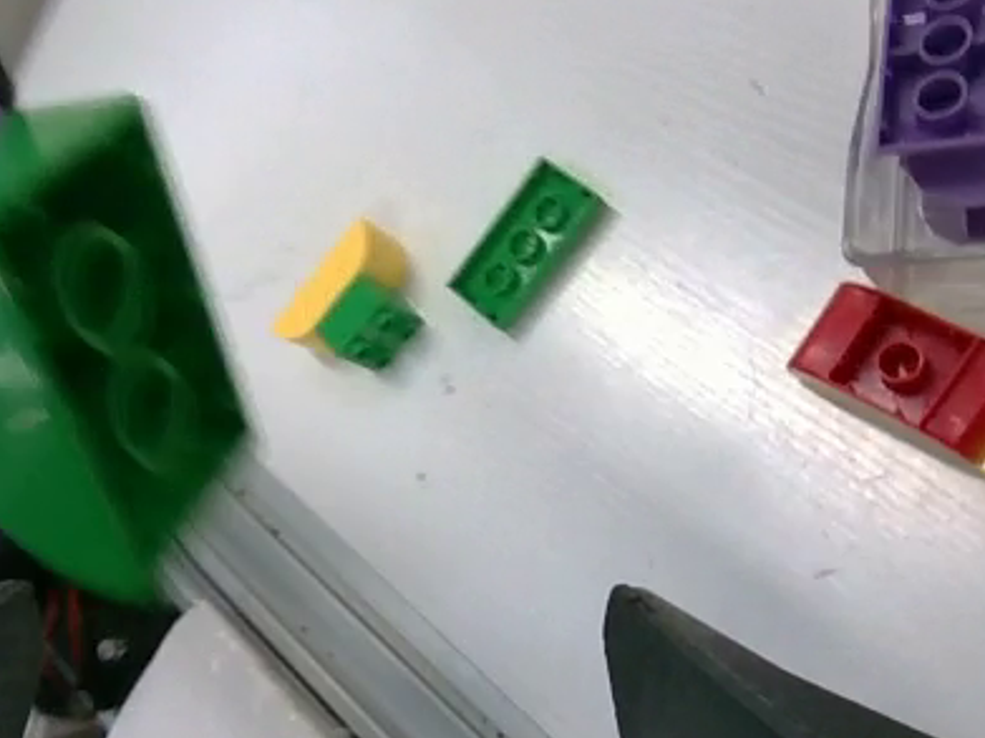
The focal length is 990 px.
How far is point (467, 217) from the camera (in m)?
0.423
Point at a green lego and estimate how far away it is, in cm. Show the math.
Position in the image: (371, 323)
Edge pixels: (336, 300), (399, 350)
Apparent span = sqrt((399 - 336)^2 + (350 - 300)^2) = 80 px
Actual span ≈ 3.5 cm
Distance = focal length * actual span / apparent span = 990 * 3.5 / 80 = 43.3 cm
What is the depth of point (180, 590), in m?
0.488
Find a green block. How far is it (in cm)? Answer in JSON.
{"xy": [23, 275], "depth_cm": 9.4}
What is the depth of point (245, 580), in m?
0.475
